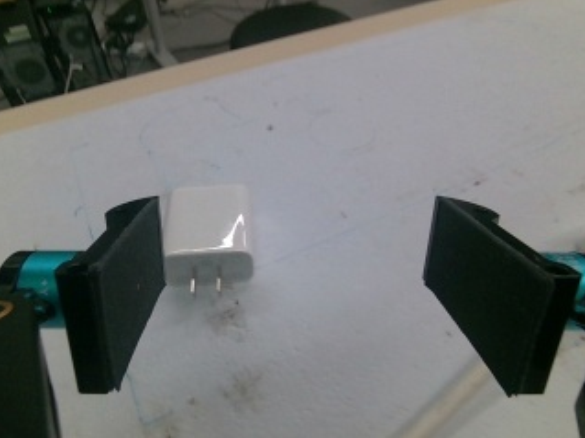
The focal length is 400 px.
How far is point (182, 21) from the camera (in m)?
2.07
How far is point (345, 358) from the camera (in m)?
0.19
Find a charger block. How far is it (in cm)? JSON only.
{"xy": [208, 233], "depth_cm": 20.5}
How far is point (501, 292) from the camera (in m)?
0.08
